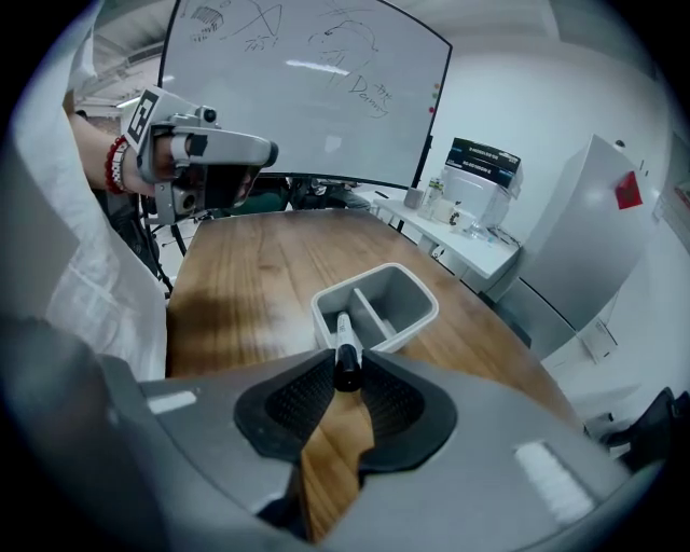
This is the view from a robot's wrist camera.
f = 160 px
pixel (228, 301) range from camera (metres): 0.22
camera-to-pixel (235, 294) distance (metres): 0.24
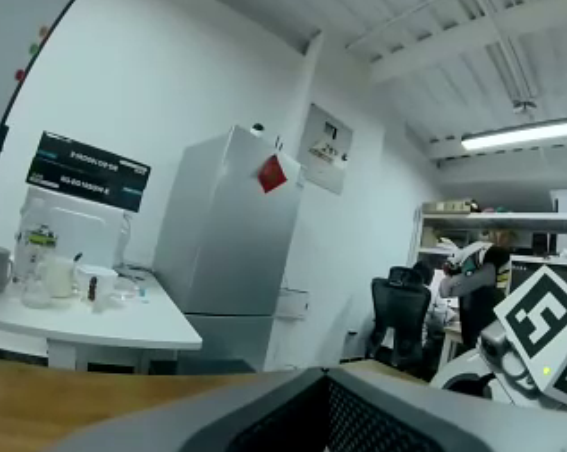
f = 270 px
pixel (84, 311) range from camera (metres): 0.55
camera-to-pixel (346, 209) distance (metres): 2.17
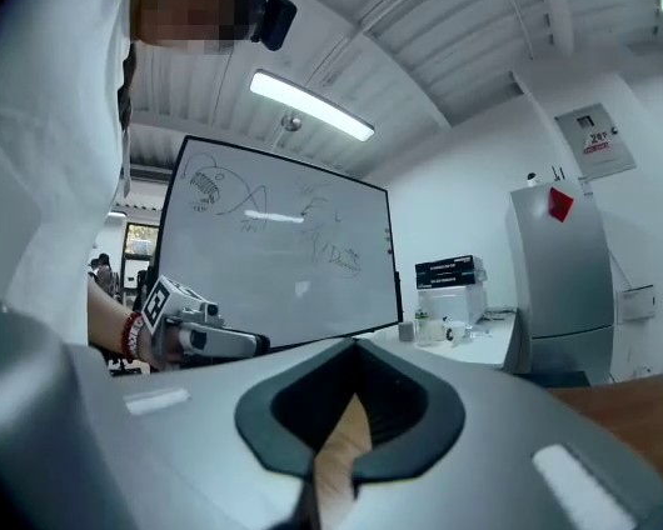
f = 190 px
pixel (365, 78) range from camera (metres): 1.27
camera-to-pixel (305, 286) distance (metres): 0.85
